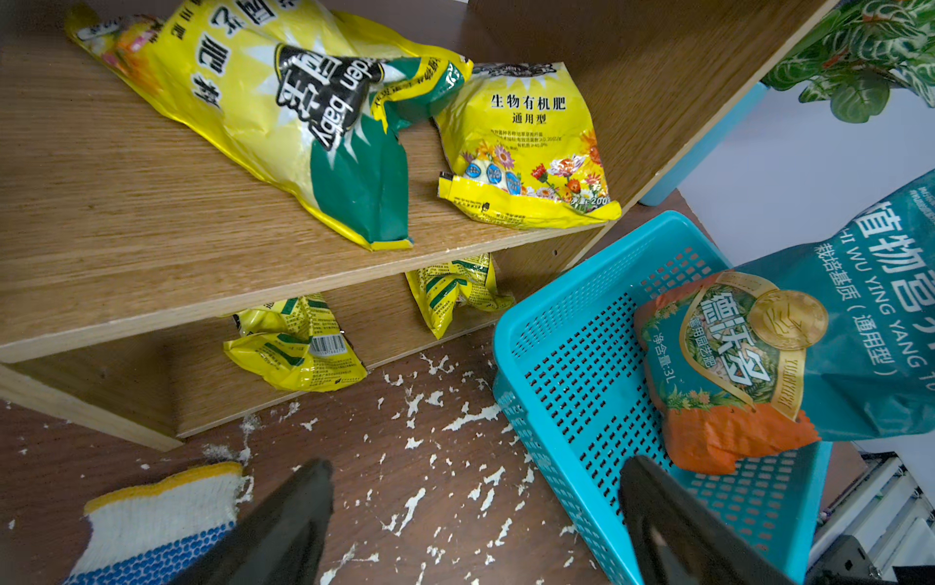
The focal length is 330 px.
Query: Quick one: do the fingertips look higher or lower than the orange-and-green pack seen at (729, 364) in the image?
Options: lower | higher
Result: lower
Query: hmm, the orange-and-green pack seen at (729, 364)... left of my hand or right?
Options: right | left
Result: right
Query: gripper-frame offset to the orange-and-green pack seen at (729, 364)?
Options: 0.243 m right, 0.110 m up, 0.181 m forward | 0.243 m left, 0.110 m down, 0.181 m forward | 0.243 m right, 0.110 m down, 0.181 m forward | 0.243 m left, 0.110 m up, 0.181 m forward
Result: 0.243 m right, 0.110 m down, 0.181 m forward
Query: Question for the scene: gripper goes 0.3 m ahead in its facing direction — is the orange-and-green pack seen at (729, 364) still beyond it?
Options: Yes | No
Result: No
